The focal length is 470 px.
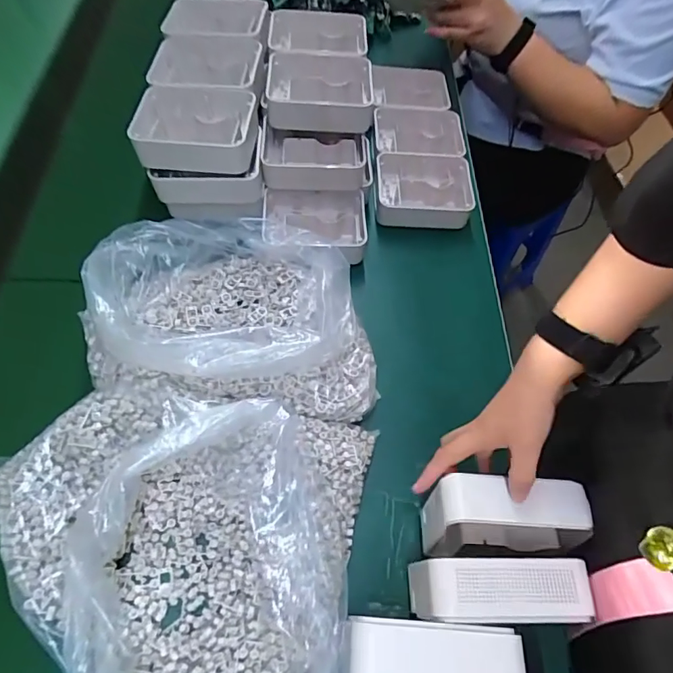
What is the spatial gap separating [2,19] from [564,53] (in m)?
1.23

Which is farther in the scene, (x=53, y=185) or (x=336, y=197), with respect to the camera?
(x=53, y=185)

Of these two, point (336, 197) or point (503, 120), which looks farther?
point (503, 120)

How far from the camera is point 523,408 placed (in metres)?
0.39

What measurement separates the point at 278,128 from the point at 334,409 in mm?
347

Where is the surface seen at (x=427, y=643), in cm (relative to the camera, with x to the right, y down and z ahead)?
(6.4, 21.8, 33.3)

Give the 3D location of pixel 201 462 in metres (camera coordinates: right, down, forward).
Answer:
(-0.124, 0.116, 0.433)

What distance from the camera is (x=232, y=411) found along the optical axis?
0.39 m

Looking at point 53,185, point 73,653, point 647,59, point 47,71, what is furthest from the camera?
point 53,185

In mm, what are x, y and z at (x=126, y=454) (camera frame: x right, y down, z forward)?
(-186, 105, 416)

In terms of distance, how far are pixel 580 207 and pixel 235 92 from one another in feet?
3.12

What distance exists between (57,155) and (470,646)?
66.49 inches

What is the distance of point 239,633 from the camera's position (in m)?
0.38

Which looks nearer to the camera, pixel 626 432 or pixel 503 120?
pixel 626 432

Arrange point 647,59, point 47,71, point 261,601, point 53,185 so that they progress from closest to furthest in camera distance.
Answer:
1. point 261,601
2. point 647,59
3. point 47,71
4. point 53,185

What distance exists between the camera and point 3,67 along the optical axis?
3.935 ft

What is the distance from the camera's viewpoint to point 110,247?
471 millimetres

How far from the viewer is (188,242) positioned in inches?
20.79

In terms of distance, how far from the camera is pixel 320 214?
0.63 meters

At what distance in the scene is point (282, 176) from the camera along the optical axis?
0.57m

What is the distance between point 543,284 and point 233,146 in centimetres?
111.0

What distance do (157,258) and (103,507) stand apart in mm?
263

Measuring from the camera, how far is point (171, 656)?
1.211ft
